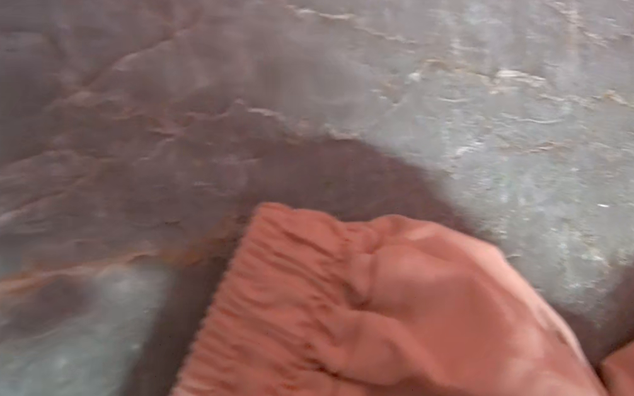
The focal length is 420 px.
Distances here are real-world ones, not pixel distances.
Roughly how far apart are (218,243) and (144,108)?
0.150 feet

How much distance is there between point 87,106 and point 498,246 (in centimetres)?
17.6

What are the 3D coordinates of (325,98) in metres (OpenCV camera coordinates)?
(0.003, -0.035, 0.158)

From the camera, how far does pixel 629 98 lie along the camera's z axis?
0.810ft

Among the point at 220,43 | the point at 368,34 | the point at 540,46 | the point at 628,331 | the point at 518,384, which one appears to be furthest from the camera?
the point at 628,331

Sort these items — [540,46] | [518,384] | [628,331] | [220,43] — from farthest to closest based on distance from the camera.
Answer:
[628,331]
[540,46]
[220,43]
[518,384]

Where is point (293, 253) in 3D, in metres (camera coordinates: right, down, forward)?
(-0.007, 0.016, 0.132)

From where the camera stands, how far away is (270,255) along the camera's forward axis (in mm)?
132

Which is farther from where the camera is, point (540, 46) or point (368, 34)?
point (540, 46)

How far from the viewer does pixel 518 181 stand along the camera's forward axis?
206 mm

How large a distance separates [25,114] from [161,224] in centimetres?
4.6

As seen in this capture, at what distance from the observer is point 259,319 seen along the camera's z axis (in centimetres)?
12.5

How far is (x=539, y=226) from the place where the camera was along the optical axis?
214 millimetres

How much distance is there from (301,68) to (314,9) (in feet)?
0.070

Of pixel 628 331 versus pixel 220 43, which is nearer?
pixel 220 43

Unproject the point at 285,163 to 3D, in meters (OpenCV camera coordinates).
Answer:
(-0.011, -0.011, 0.151)

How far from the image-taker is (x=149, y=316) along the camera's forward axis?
0.132 m

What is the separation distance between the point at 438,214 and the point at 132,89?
12.7 cm

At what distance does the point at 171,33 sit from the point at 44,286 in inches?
3.09

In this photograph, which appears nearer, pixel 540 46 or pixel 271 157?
pixel 271 157

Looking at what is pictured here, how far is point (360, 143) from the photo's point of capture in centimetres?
16.5

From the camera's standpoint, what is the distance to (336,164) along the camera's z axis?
0.526ft

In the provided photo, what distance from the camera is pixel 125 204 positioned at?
0.421ft
